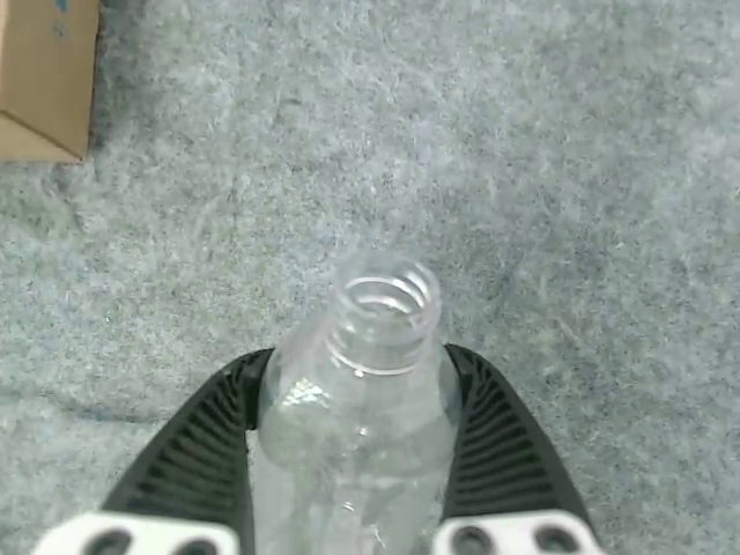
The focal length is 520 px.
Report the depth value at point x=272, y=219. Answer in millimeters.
193 mm

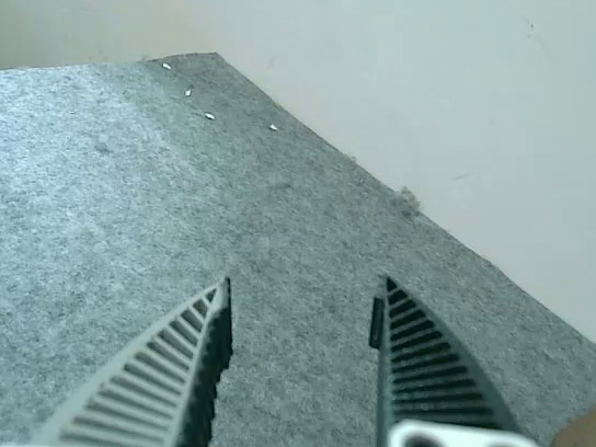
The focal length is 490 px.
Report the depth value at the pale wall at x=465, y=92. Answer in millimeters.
485 mm

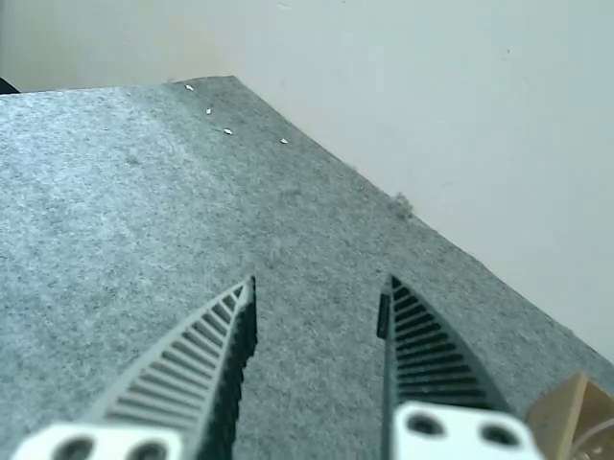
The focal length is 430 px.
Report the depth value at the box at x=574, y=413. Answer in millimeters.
284 mm

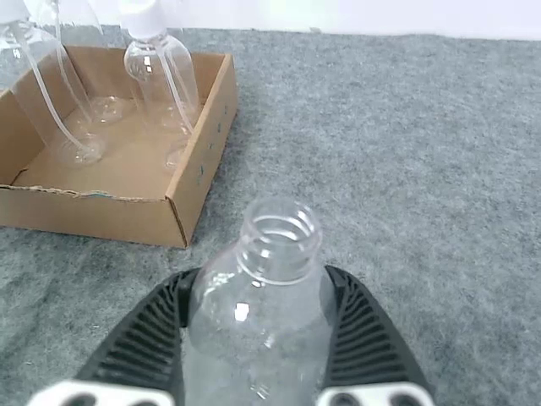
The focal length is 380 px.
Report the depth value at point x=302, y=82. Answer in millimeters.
396 mm

